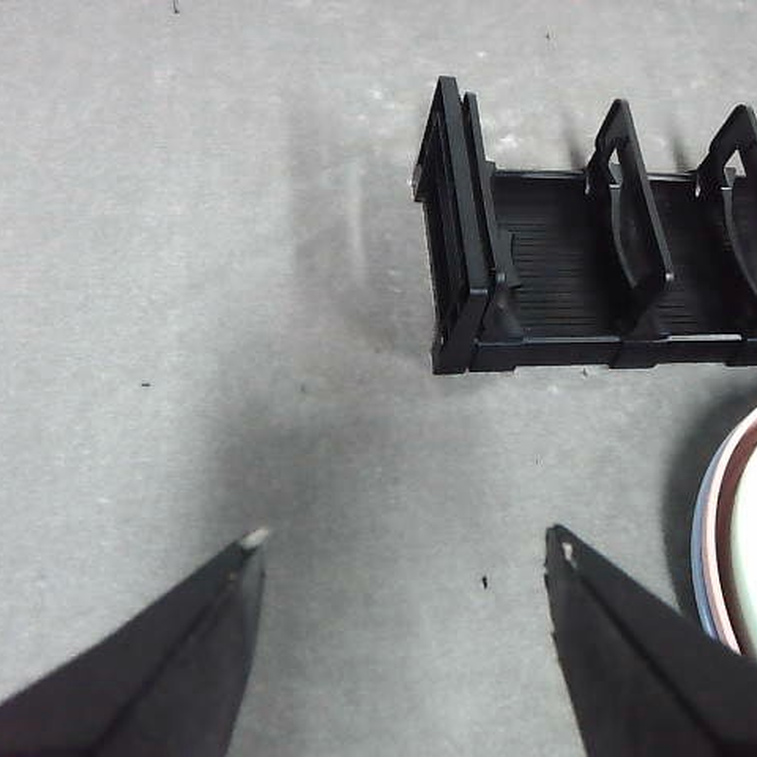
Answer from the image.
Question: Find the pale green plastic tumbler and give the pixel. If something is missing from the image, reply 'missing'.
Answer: missing

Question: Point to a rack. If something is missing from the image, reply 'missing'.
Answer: x=648, y=300

